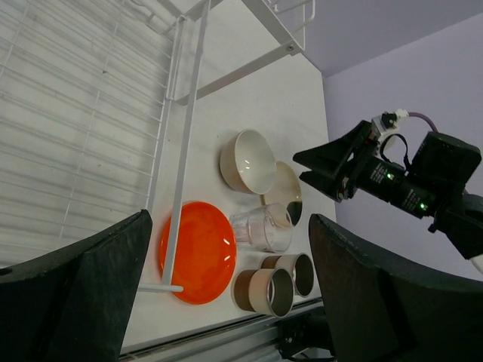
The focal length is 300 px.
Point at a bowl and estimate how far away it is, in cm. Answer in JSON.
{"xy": [247, 160], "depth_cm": 57.5}
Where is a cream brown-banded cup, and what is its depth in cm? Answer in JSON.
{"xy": [299, 265], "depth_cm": 54.2}
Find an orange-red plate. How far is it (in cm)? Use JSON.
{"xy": [205, 259], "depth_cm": 46.3}
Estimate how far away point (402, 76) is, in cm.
86.5
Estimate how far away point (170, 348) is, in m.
0.398
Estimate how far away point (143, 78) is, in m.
0.440
